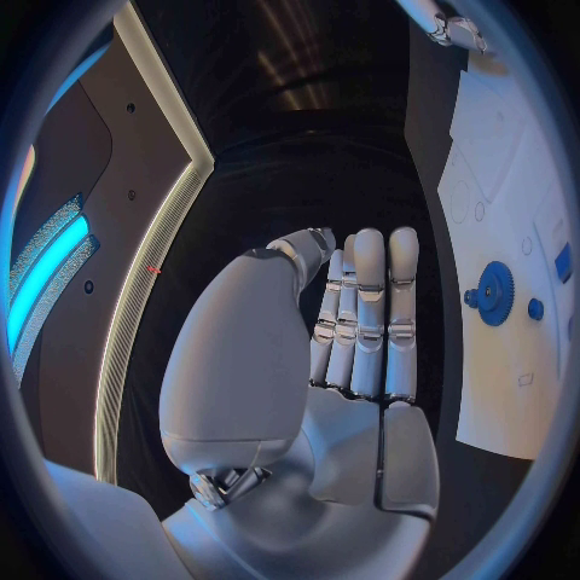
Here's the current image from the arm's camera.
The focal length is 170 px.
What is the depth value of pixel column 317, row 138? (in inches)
38.7 in.
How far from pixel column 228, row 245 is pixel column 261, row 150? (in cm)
75.6 cm.
